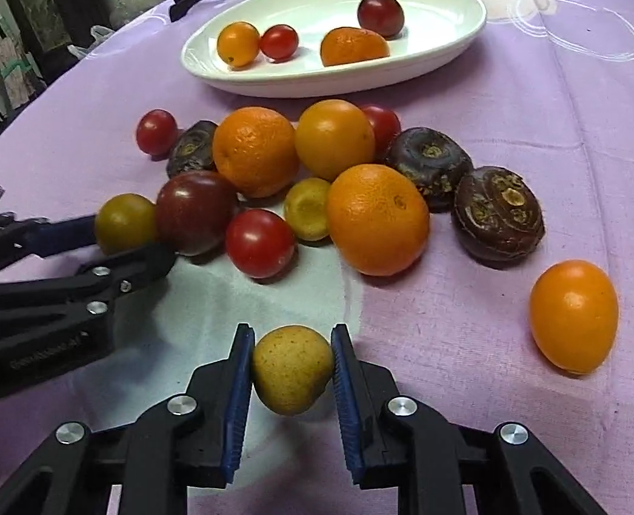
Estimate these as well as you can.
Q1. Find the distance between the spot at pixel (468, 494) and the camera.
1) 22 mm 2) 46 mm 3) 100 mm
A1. 3)

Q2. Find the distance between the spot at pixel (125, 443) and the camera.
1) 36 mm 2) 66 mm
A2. 2)

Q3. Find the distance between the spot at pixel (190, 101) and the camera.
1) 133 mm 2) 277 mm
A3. 2)

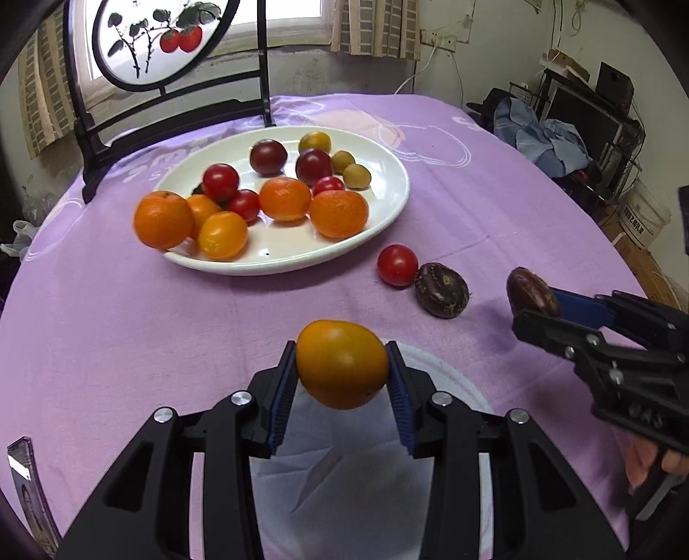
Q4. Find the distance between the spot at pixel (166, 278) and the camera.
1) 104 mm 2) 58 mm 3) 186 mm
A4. 3)

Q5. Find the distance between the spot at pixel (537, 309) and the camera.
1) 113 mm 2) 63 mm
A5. 1)

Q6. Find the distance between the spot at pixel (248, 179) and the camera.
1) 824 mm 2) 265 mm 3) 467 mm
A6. 2)

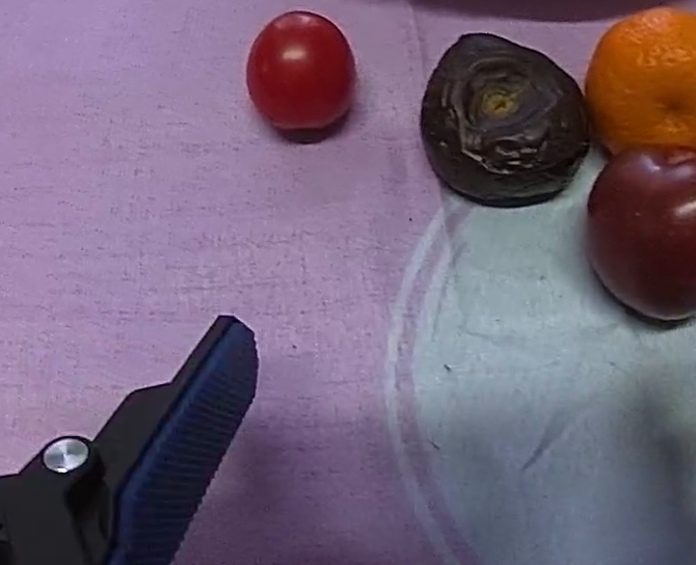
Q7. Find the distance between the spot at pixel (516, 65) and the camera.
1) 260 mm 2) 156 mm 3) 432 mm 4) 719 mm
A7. 2)

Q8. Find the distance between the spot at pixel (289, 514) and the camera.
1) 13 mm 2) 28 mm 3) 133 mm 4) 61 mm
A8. 3)

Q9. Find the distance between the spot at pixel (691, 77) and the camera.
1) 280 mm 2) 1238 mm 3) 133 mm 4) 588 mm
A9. 3)

